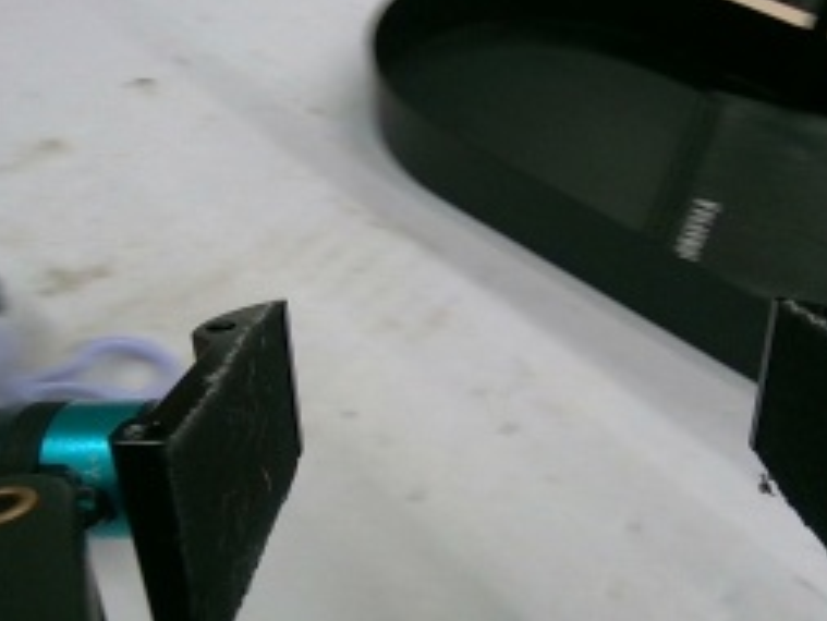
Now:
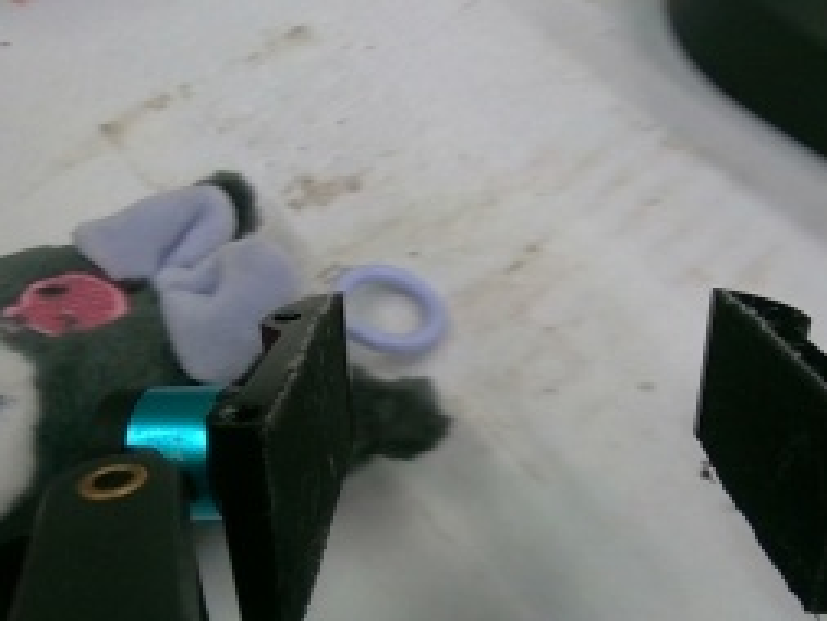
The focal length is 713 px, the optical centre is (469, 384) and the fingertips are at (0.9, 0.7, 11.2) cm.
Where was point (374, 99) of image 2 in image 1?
[123, 199]
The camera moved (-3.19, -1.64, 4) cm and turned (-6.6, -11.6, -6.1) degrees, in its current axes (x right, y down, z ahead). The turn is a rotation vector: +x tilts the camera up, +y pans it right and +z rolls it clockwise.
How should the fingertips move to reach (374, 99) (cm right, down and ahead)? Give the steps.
Match in image 1: (123, 199)
Lens distortion: small
Without the rotation = (123, 199) rotated by (6.6, 11.6, 6.1) degrees = (302, 97)
Disparity in x = 302 − 374 = -72 px
Pixels from centre = 302 − 469 = -167 px
Depth = (focal length × move right − pixels from centre × move ahead) / disparity = (713 × (-3.19) − (-167) × 4) / (-72) = (-2274.47 − (-668)) / (-72) = -1606.47 / (-72) = 22.3 cm
Right of the camera = (x − centre x) × depth / focal length = (374 − 469) × 22.3 / 713 = -3.0 cm
Down from the camera = (y − centre y) × depth / focal length = (99 − 384) × 22.3 / 713 = -8.9 cm
Offset = (right, down, depth) − fingertips = (-3.0, -8.9, 22.3) − (0.9, 0.7, 11.2) = (-3.9, -9.6, 11.1) cm
Is that point where the fingertips would close? no
